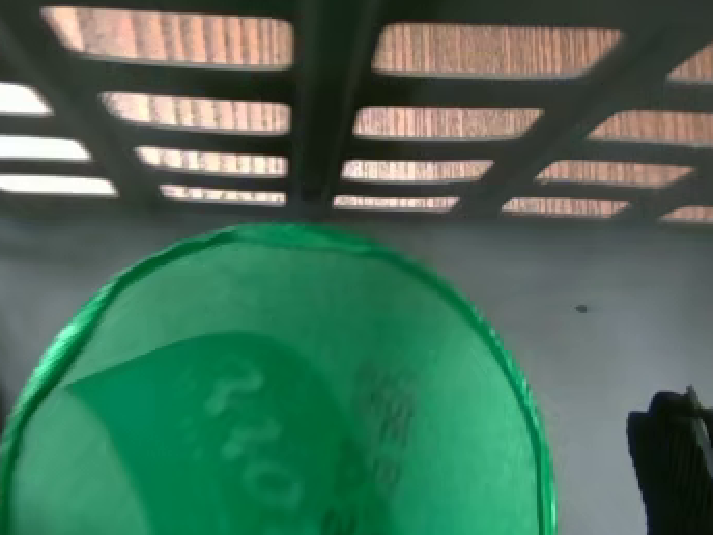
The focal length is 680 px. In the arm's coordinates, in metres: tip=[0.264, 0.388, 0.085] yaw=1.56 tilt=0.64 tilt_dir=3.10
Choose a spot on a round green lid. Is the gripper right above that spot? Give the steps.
Round green lid: pixel (274, 417)
Going straight down, the gripper lands at: (300, 433)
Gap right in the picture ≈ -0.003 m
Gap up in the picture ≈ 0.004 m
Picture right, in the arm's axes = (cos(yaw), sin(yaw)) = (cos(1.56), sin(1.56)) = (0.011, 1.000)
Picture up, in the arm's axes = (-sin(yaw), cos(yaw)) = (-1.000, 0.011)
Move = gap right × picture right + gap up × picture up = -0.003 × (0.011, 1.000) + 0.004 × (-1.000, 0.011) = (-0.004, -0.003) m
Goal = tip + move = (0.264, 0.388) + (-0.004, -0.003) = (0.260, 0.385) m
Length of the move = √((-0.004)² + (-0.003)²) = 0.005 m
Lined up (within 0.02 m)? 0.005 < 0.02, so yes
